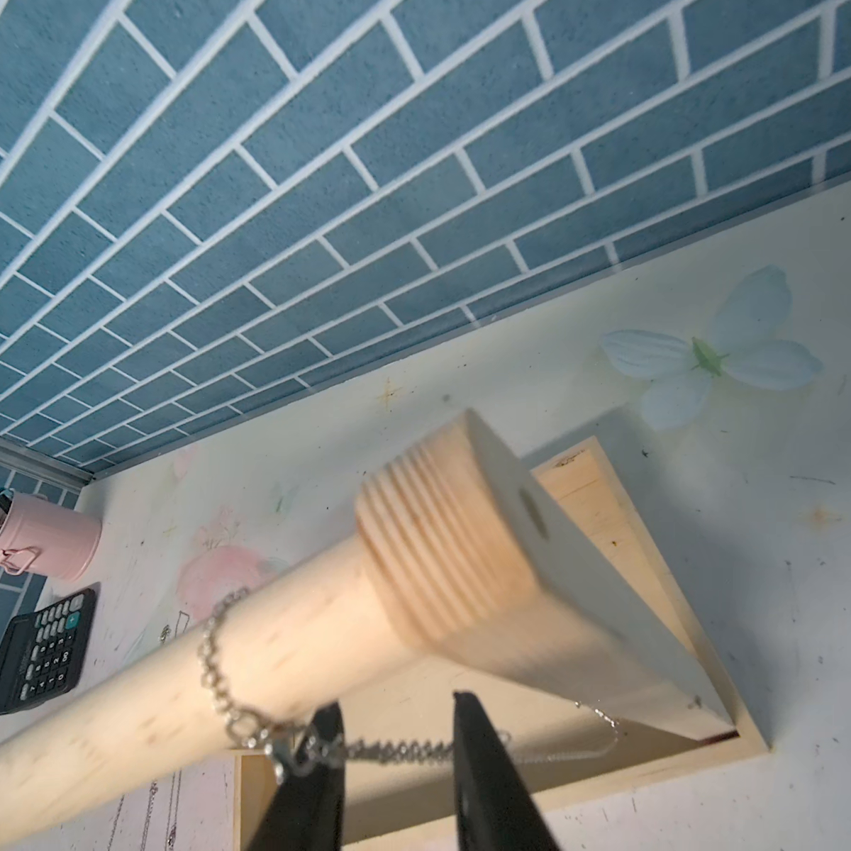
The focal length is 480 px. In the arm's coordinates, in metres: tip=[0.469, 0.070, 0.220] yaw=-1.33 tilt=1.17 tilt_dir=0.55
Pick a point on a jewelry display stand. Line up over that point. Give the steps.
Jewelry display stand: pixel (110, 708)
Where the gripper would land: (388, 713)
Offset right in the image ≈ -0.023 m
Offset up in the image ≈ -0.003 m
Image right, in the arm's axes = (cos(yaw), sin(yaw)) = (cos(-1.33), sin(-1.33)) = (0.238, -0.971)
Image up, in the arm's axes = (-sin(yaw), cos(yaw)) = (0.971, 0.238)
Move = offset right * image right + offset up * image up = -0.023 * (0.238, -0.971) + (-0.003) * (0.971, 0.238) = (-0.008, 0.022) m
Target = tip + move = (0.469, 0.070) + (-0.008, 0.022) = (0.461, 0.092) m
Length of the move = sqrt((-0.008)^2 + 0.022^2) = 0.023 m
Already lined up (within 0.02 m)? 0.023 >= 0.02, so no
